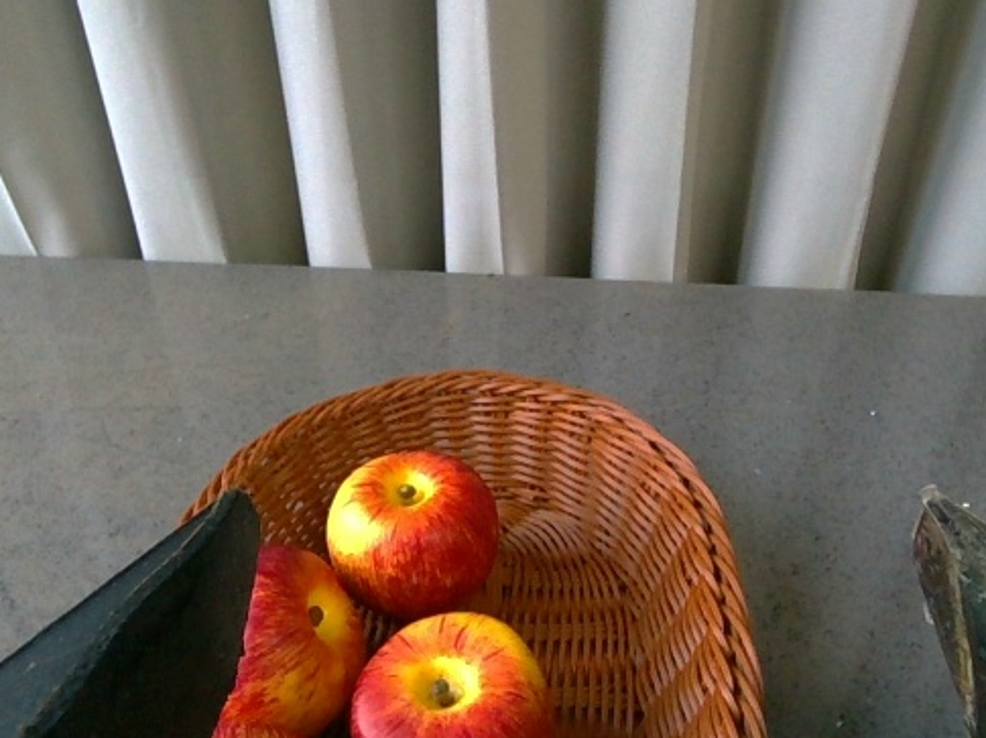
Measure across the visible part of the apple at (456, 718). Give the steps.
True size ≈ 6.7 cm
Opposite edges: (350, 718), (553, 718)
Size in the image = 553 - 350 = 203 px
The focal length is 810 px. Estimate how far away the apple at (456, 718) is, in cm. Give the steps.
Depth = focal length × true size / size in the image = 810 × 6.7 / 203 = 26.7 cm
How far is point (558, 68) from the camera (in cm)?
61.0
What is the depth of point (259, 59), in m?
0.652
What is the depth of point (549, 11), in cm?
58.4
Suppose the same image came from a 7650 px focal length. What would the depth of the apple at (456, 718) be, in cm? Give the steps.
Depth = focal length × true size / size in the image = 7650 × 6.7 / 203 = 252.5 cm
